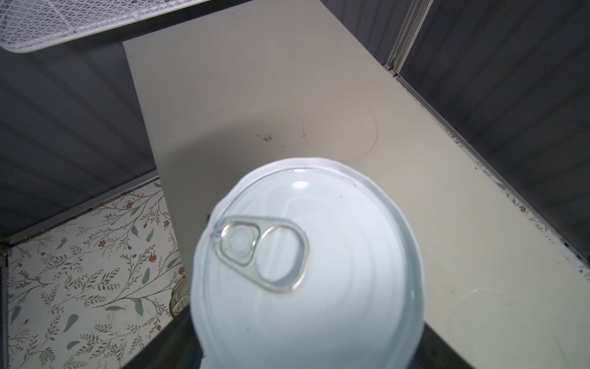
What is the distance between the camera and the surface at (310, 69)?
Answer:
Roughly 19.1 centimeters.
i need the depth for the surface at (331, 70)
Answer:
Roughly 19.0 centimeters.
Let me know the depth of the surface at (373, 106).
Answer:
Roughly 17.5 centimeters.
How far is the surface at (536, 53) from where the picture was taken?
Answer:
Roughly 43.2 centimeters.
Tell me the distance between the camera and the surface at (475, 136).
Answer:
Roughly 60.7 centimeters.
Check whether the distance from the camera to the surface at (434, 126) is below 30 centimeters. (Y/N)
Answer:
Y.
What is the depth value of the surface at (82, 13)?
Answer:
Roughly 19.9 centimeters.
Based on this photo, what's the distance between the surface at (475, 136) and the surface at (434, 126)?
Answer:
Roughly 61.3 centimeters.
